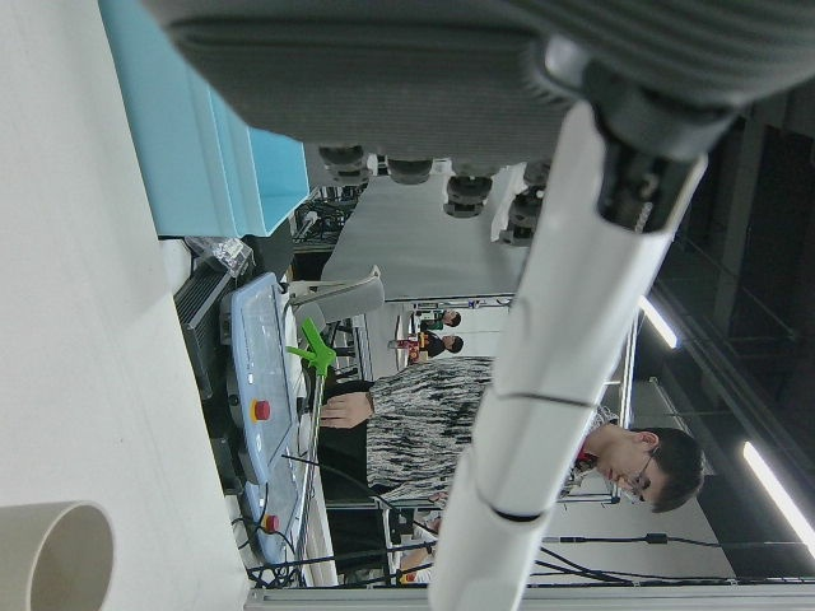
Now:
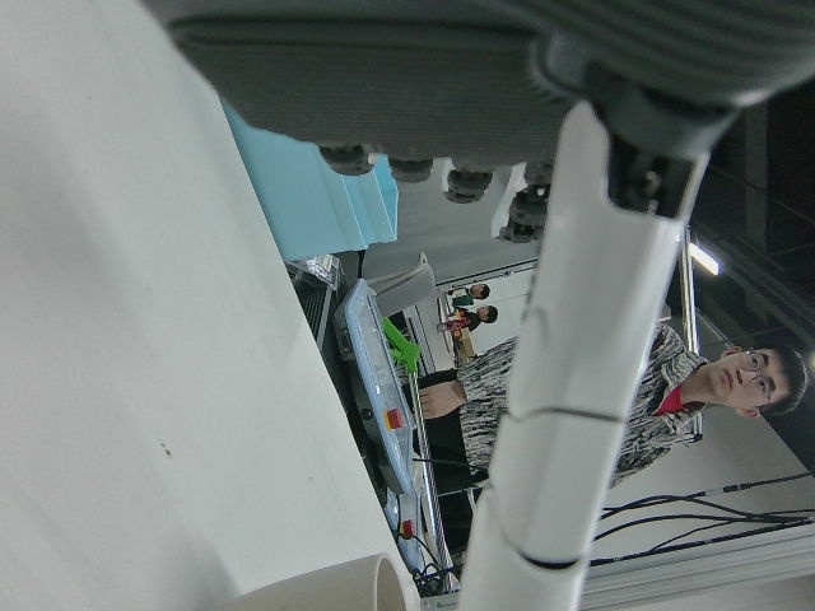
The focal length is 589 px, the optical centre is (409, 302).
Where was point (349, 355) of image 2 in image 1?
[227, 340]
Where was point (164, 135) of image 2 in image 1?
[22, 88]
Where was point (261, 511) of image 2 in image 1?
[36, 453]
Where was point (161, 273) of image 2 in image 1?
out of view
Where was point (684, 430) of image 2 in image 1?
[582, 486]
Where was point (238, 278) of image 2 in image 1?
[83, 236]
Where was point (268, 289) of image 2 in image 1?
[124, 255]
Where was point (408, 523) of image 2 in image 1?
[272, 518]
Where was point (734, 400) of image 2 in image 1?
[630, 465]
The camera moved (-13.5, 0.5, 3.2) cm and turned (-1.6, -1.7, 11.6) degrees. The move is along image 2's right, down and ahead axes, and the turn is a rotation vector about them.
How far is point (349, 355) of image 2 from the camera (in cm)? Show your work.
Match in image 1: (227, 340)
Lens distortion: small
Corrected for the turn = (227, 340) rotated by (1.6, 1.7, -11.6) degrees = (256, 357)
Shift in x = 256 − 349 = -93 px
Pixels from centre = 256 − 409 = -153 px
Depth = (focal length × move right − pixels from centre × move ahead) / shift = (589 × (-13.5) − (-153) × 3.2) / (-93) = (-7951.5 − (-489.6)) / (-93) = -7461.9 / (-93) = 80.2 cm
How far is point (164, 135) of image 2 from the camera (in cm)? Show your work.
Match in image 1: (22, 88)
Lens distortion: small
Corrected for the turn = (22, 88) rotated by (1.6, 1.7, -11.6) degrees = (7, 154)
Shift in x = 7 − 164 = -157 px
Pixels from centre = 7 − 409 = -402 px
Depth = (focal length × move right − pixels from centre × move ahead) / shift = (589 × (-13.5) − (-402) × 3.2) / (-157) = (-7951.5 − (-1286.4)) / (-157) = -6665.1 / (-157) = 42.5 cm
